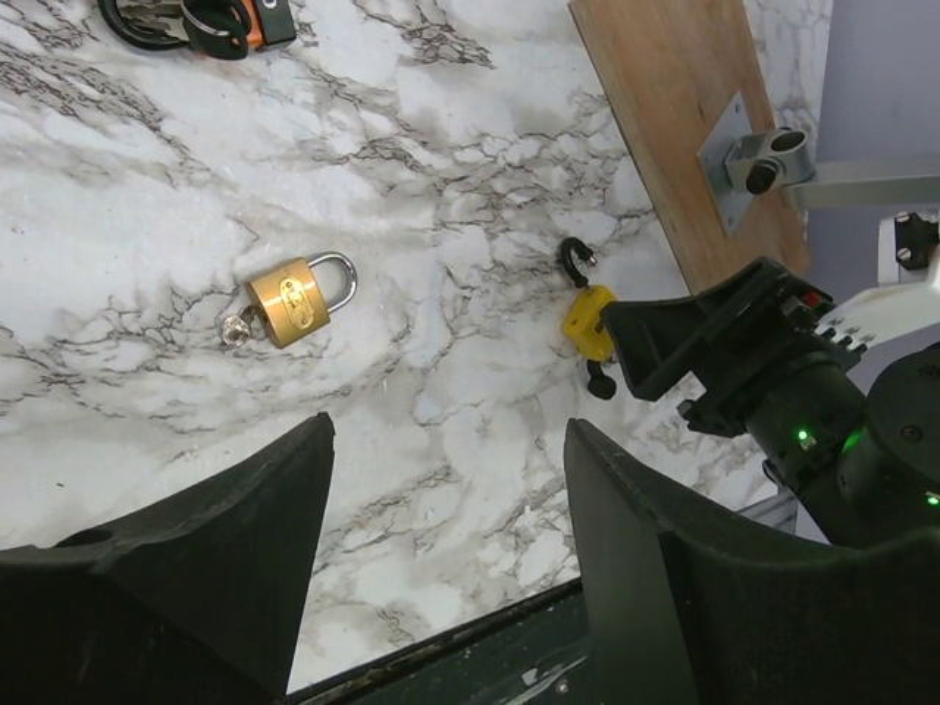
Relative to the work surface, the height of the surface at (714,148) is 16 mm.
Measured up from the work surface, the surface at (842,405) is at 199 mm.
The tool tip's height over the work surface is 172 mm.
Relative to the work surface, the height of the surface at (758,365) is 162 mm.
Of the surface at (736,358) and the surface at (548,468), the surface at (736,358) is higher.
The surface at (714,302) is 138 mm above the work surface.
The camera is 285 mm above the work surface.
